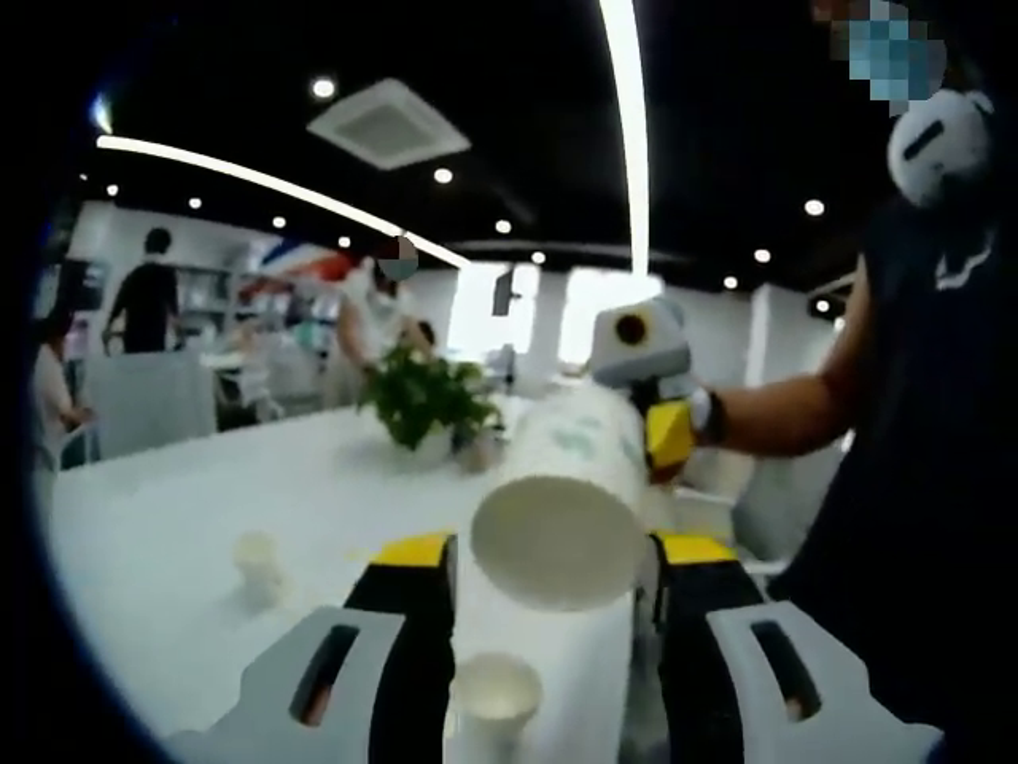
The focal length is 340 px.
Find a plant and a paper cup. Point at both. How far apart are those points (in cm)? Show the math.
Plant: pixel (419, 393), depth ≈ 76.8 cm
Paper cup: pixel (557, 534), depth ≈ 8.6 cm
Difference in the image plane ≈ 30.0 cm
Depth difference = 76.8 − 8.6 = 68.2 cm
Straight-line distance = √(difference in the image plane² + depth difference²) = √(30.0² + 68.2²) = 74.5 cm
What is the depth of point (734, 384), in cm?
506.9
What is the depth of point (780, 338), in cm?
397.1
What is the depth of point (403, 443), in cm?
81.5
